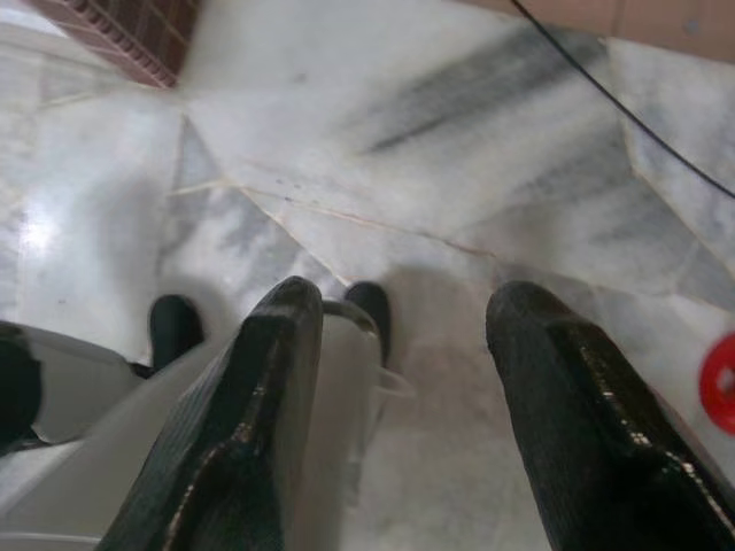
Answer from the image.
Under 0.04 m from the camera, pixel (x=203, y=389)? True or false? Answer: False.
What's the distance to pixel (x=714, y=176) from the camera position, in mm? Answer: Roughly 608 mm.
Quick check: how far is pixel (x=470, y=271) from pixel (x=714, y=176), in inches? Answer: That's roughly 13 in.
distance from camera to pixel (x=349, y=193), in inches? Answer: It's 25 in away.
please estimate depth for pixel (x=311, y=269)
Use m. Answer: Its depth is about 0.65 m.
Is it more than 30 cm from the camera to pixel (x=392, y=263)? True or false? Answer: True.
